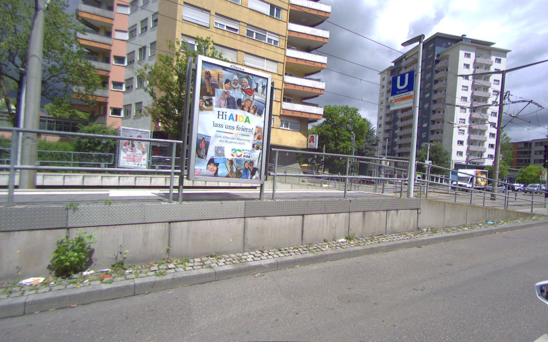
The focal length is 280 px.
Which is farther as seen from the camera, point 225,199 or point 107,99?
point 107,99

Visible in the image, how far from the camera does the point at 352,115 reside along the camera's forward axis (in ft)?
128

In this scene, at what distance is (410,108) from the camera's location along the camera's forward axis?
7.22 m

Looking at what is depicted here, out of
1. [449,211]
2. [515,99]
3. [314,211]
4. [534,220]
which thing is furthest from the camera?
[515,99]

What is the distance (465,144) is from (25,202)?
88.5 m

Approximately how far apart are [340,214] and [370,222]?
956 millimetres

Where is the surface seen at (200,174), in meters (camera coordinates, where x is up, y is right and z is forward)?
(-0.02, -1.19, 4.41)

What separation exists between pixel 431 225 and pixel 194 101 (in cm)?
668

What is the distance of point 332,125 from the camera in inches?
1596

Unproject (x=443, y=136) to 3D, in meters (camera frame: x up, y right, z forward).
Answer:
(9.44, 45.12, 75.60)

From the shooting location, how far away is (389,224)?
21.9 feet

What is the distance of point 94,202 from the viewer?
3.90 metres

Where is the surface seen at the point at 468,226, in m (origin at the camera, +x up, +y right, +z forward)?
(-1.42, 5.30, 7.75)

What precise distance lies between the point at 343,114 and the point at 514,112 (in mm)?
19581

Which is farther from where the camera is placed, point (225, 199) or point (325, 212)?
point (325, 212)

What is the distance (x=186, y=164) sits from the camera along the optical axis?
13.8 ft

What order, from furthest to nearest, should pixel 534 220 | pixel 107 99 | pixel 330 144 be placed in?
pixel 330 144 > pixel 107 99 > pixel 534 220

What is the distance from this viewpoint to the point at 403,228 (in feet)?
22.9

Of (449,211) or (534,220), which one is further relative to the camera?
(534,220)

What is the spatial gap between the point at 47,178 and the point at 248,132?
9673 millimetres

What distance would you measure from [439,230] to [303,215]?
4136mm

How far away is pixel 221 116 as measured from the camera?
14.9 feet

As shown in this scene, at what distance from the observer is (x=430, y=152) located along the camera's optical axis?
191 feet
